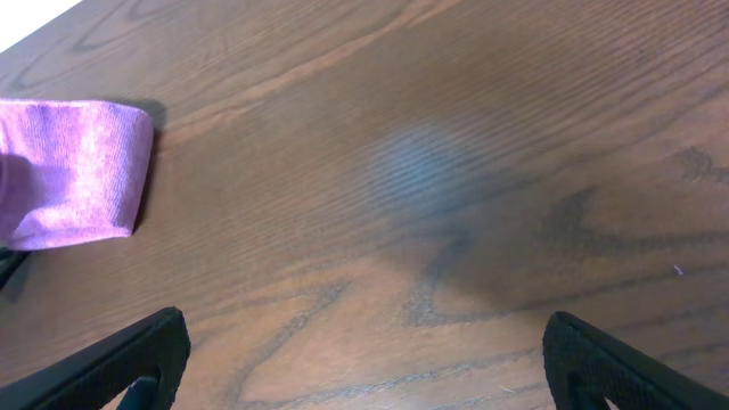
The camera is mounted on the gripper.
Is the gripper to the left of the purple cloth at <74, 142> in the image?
no
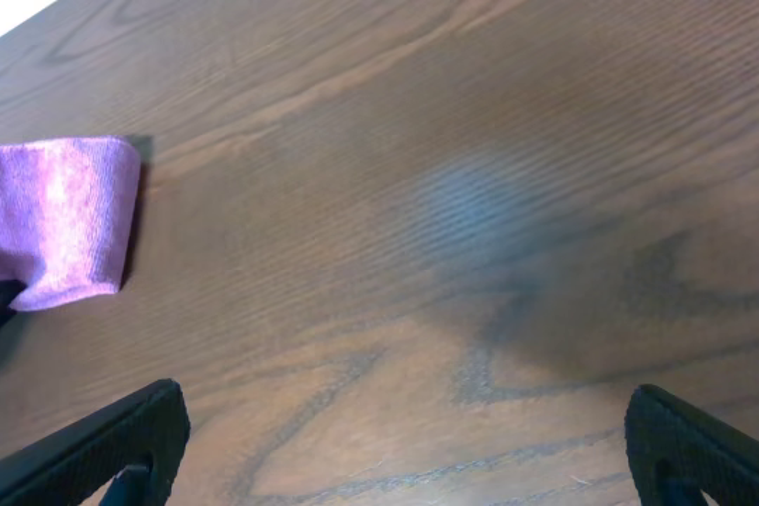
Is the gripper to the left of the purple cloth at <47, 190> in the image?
no
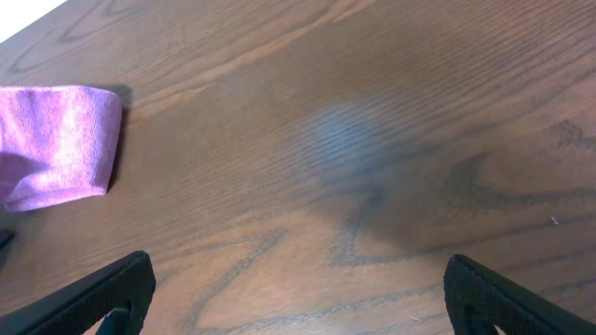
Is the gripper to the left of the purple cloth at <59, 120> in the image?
no
